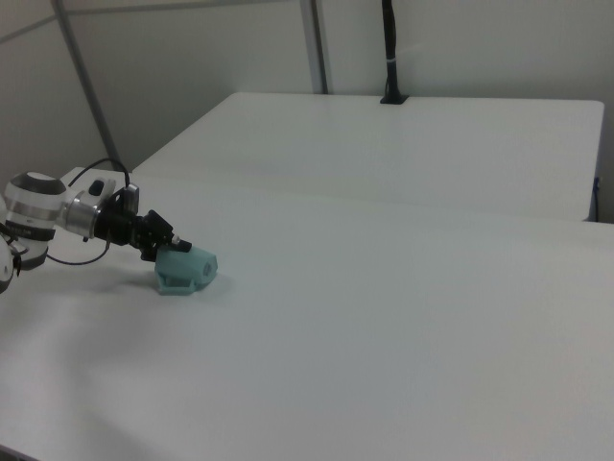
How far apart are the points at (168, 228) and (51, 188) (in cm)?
22.5
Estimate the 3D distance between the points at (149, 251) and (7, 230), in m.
0.27
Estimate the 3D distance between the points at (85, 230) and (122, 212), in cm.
7.7
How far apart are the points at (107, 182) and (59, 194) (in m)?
0.10
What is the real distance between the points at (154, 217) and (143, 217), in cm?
2.5
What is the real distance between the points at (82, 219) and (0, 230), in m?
0.26
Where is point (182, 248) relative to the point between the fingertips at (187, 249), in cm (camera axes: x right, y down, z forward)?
-0.6, -0.2, -1.6
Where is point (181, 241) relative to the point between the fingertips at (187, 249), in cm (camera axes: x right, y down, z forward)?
-0.9, -1.6, -1.1
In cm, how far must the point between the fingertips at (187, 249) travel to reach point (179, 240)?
2.6
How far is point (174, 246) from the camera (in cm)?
116.6
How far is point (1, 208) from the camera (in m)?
0.85
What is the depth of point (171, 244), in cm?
116.4
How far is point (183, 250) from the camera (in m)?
1.17
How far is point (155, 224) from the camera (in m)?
1.14
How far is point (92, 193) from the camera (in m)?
1.14
